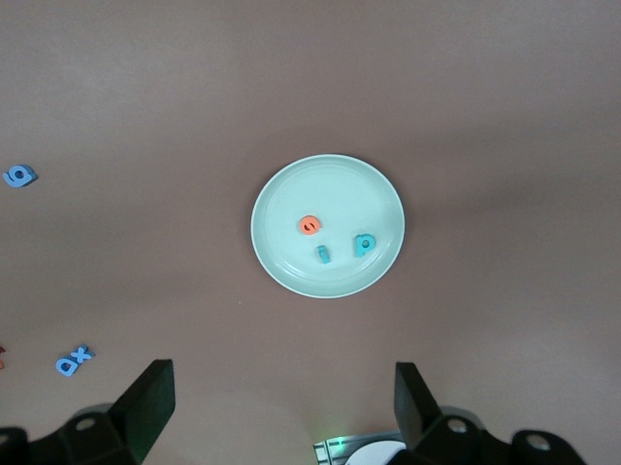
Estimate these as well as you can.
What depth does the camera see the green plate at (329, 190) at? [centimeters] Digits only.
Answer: 48.7
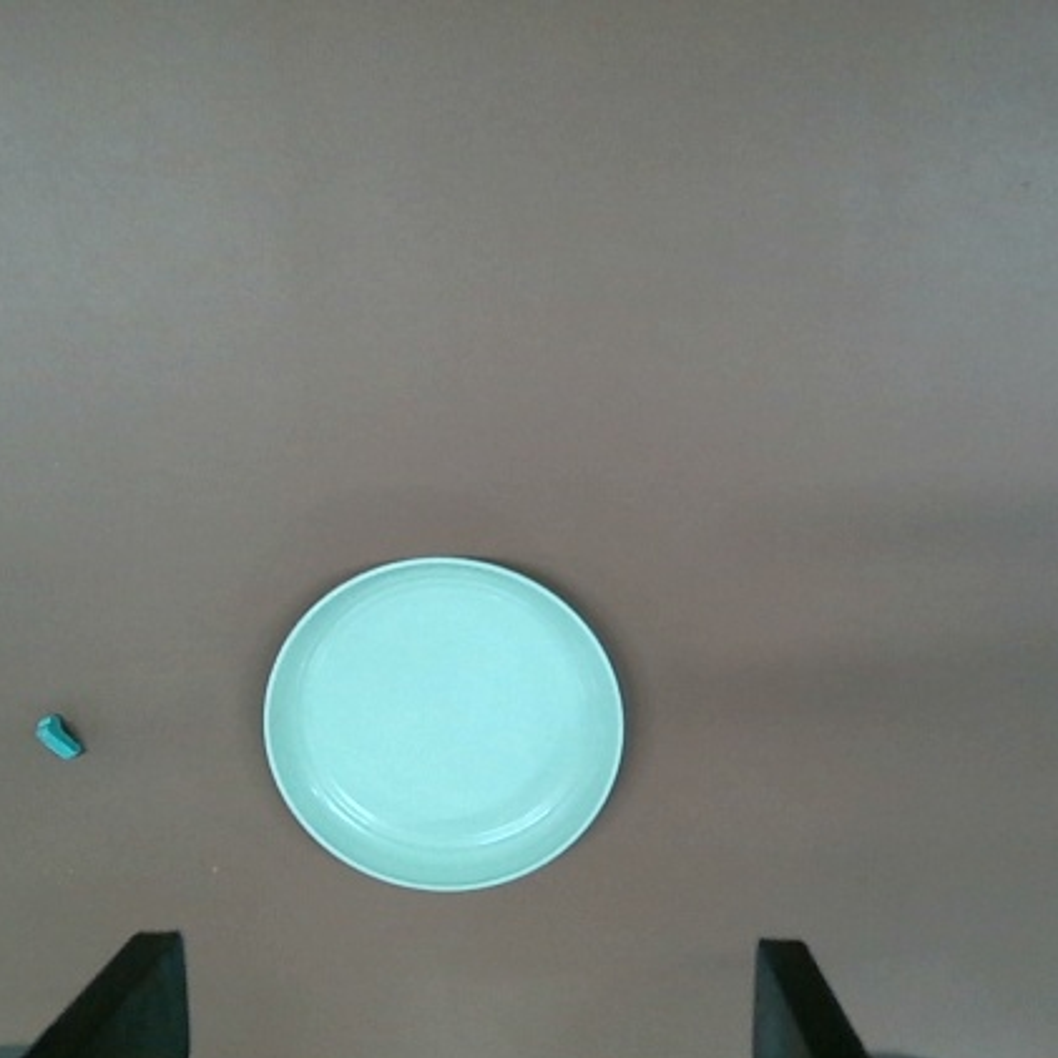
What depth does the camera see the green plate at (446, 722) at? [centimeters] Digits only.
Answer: 55.9
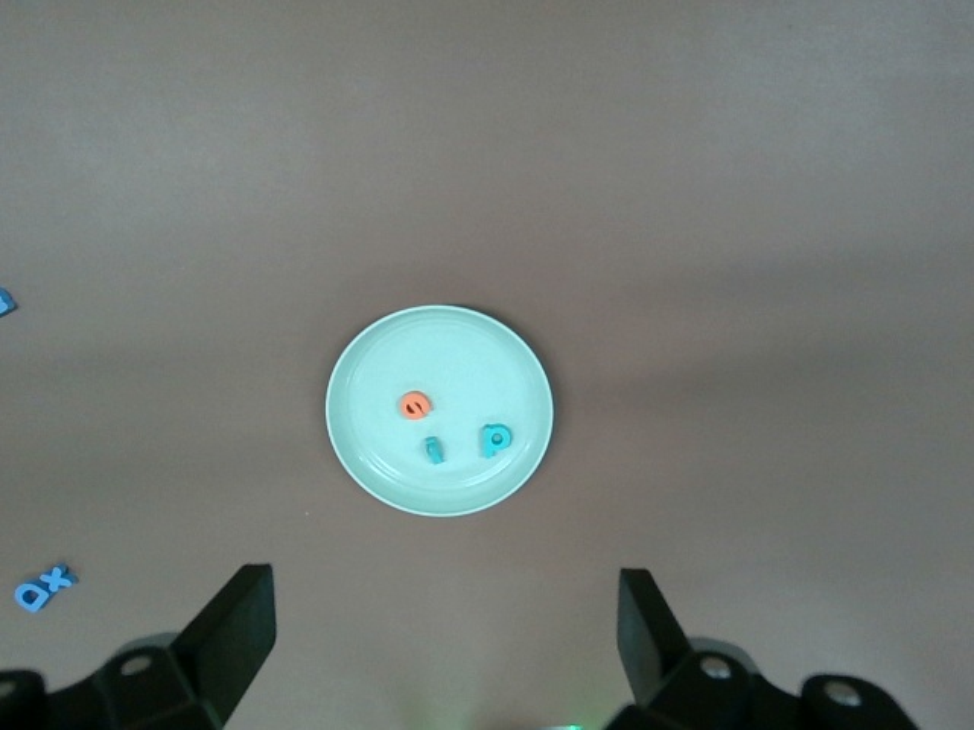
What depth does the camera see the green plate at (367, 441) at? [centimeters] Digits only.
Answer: 54.0
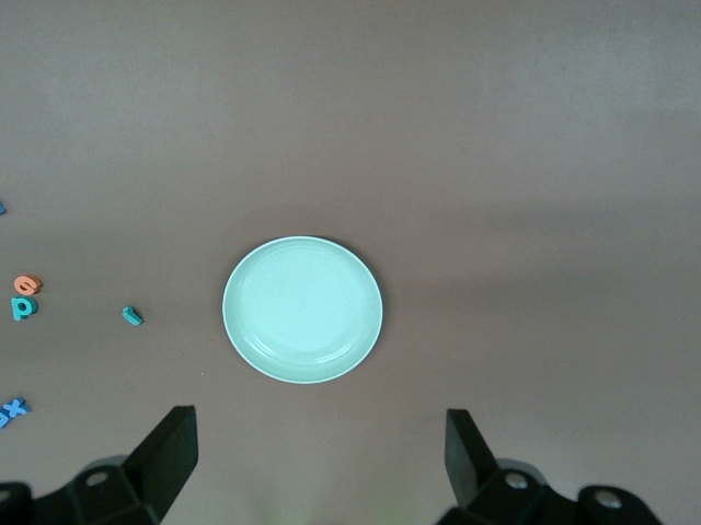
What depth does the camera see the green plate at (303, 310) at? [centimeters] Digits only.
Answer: 54.9
